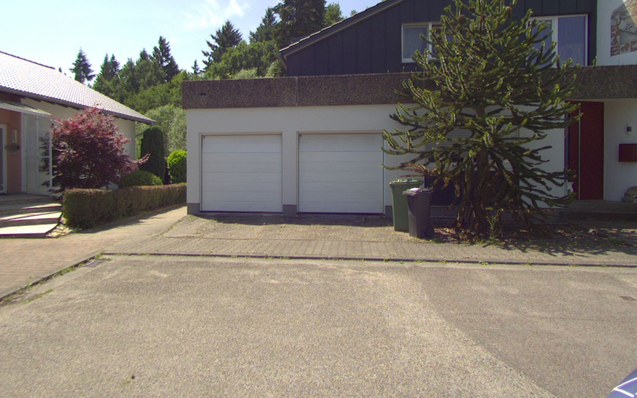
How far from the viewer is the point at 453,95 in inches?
378

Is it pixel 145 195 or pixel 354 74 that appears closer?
pixel 354 74

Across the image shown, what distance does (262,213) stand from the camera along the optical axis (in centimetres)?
1201

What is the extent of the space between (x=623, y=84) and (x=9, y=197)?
51.9 feet

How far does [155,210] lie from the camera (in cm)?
1540

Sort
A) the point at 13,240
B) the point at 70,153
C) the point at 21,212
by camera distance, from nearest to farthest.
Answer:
the point at 13,240, the point at 21,212, the point at 70,153

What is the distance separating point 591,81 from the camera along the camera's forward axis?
11037mm

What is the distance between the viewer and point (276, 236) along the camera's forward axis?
9097 millimetres

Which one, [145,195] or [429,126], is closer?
[429,126]

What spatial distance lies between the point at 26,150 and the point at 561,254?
14651 millimetres

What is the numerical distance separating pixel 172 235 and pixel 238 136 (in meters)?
3.79

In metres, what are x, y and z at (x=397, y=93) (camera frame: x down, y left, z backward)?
(-2.58, -1.98, -11.41)

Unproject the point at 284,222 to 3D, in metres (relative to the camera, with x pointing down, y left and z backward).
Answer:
(0.54, 0.83, -10.62)

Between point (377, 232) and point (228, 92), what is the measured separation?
5.45 metres

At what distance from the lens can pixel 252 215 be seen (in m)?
11.7

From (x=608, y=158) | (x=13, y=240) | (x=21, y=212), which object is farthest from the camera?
(x=608, y=158)

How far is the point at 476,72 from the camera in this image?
354 inches

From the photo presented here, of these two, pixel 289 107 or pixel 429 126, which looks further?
pixel 289 107

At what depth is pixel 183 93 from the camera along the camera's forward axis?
11.8 m

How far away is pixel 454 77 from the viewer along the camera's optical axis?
927 centimetres

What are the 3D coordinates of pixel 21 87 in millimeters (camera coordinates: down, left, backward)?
(-3252, 9099, -12607)

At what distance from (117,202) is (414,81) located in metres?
8.59

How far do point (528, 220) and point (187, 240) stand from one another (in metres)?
7.94
